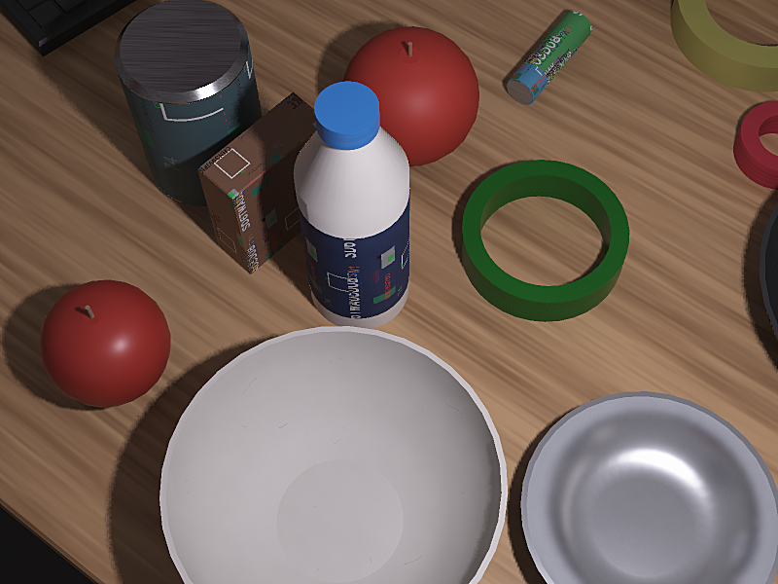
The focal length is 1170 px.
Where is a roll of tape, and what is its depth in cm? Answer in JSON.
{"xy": [553, 186], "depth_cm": 70.9}
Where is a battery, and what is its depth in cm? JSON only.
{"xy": [548, 57], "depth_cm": 74.6}
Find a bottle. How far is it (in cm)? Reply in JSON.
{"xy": [354, 210], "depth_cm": 56.9}
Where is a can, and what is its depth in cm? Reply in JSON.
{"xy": [186, 88], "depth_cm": 62.5}
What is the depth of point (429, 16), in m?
0.790
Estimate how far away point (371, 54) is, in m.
0.683
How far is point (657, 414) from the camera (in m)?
0.630
